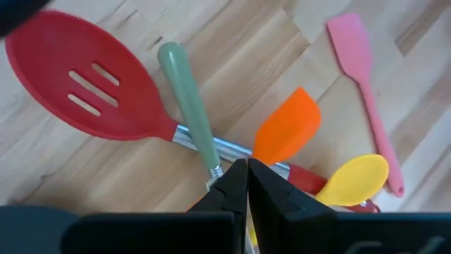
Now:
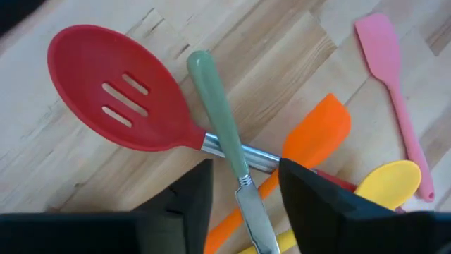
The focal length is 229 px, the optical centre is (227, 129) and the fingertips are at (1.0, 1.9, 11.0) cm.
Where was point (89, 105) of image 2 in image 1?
[53, 92]
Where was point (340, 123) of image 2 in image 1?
[310, 117]
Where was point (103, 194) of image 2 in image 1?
[71, 186]
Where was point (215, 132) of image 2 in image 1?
[187, 125]
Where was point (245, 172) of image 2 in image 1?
[216, 164]
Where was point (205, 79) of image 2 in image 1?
[176, 71]
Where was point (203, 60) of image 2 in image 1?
[175, 52]
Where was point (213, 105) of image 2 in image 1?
[184, 97]
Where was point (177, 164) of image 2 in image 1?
[149, 156]
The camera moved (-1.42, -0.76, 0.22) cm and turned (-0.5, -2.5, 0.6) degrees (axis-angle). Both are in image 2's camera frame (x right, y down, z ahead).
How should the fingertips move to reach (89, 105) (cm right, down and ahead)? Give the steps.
Match in image 1: (53, 92)
Lens distortion: small
Without the rotation = (53, 92) rotated by (0.5, 2.5, -0.6) degrees = (68, 93)
Parallax in x = 68 - 89 = -21 px
Pixels from centre = 68 - 227 = -159 px
Depth = (focal length * move right - pixels from centre * move ahead) / parallax = (229 * (-1.42) - (-159) * 0.22) / (-21) = (-325.18 - (-34.98)) / (-21) = -290.2 / (-21) = 13.8 cm
Right of the camera = (x - centre x) * depth / focal length = (89 - 227) * 13.8 / 229 = -8.3 cm
Down from the camera = (y - centre y) * depth / focal length = (105 - 129) * 13.8 / 229 = -1.4 cm
Offset = (right, down, depth) - fingertips = (-8.3, -1.4, 13.8) - (1.0, 1.9, 11.0) = (-9.3, -3.3, 2.8) cm
Between the fingers? no
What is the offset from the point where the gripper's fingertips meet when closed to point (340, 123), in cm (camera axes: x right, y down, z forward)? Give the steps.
Match in image 1: (310, 117)
Lens distortion: small
Without the rotation = (310, 117) rotated by (0.5, 2.5, -0.6) degrees = (321, 114)
Parallax in x = 321 - 340 = -19 px
Pixels from centre = 321 - 227 = 94 px
Depth = (focal length * move right - pixels from centre * move ahead) / parallax = (229 * (-1.42) - 94 * 0.22) / (-19) = (-325.18 - 20.68) / (-19) = -345.86 / (-19) = 18.2 cm
Right of the camera = (x - centre x) * depth / focal length = (340 - 227) * 18.2 / 229 = 9.0 cm
Down from the camera = (y - centre y) * depth / focal length = (123 - 129) * 18.2 / 229 = -0.5 cm
Offset = (right, down, depth) - fingertips = (9.0, -0.5, 18.2) - (1.0, 1.9, 11.0) = (8.0, -2.4, 7.2) cm
Between the fingers? no
